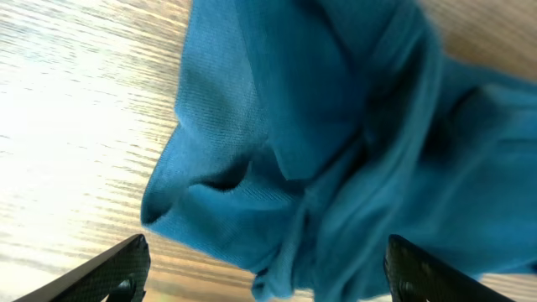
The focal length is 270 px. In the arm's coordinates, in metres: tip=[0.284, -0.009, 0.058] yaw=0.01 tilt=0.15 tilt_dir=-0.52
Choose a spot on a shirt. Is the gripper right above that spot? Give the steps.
Shirt: pixel (336, 143)
Going straight down, the gripper lands at: (252, 153)
Gap right in the image ≈ 0.047 m
Gap up in the image ≈ 0.005 m
Image right, in the arm's axes = (cos(yaw), sin(yaw)) = (cos(0.01), sin(0.01)) = (1.000, 0.010)
Image up, in the arm's axes = (-sin(yaw), cos(yaw)) = (-0.010, 1.000)
Move = gap right × image right + gap up × image up = 0.047 × (1.000, 0.010) + 0.005 × (-0.010, 1.000) = (0.047, 0.005) m
New position = tip + move = (0.284, -0.009) + (0.047, 0.005) = (0.331, -0.004) m
Length of the move = √(0.047² + 0.005²) = 0.047 m
Lined up (within 0.02 m)? 0.047 ≥ 0.02, so no
